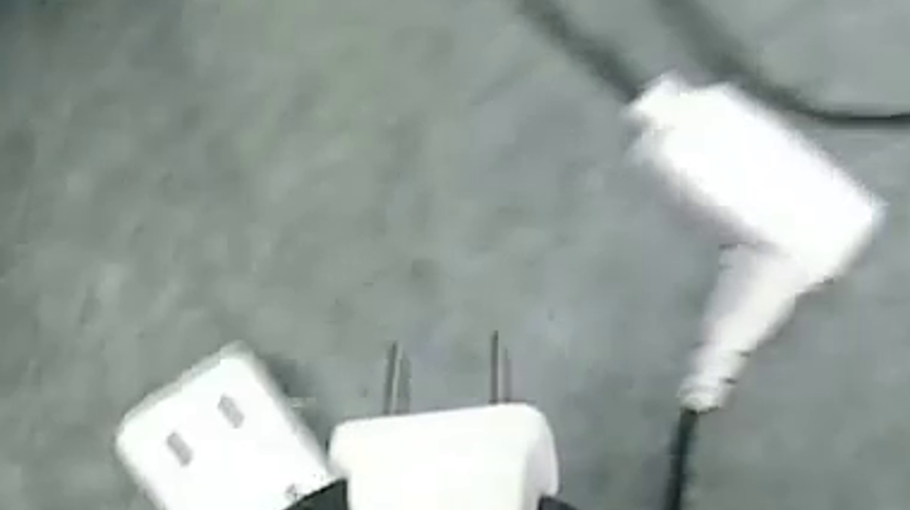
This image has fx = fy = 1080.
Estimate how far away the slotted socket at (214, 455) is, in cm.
21.2
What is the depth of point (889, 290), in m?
0.269
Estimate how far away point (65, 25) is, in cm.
21.2
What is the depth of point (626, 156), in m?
0.247
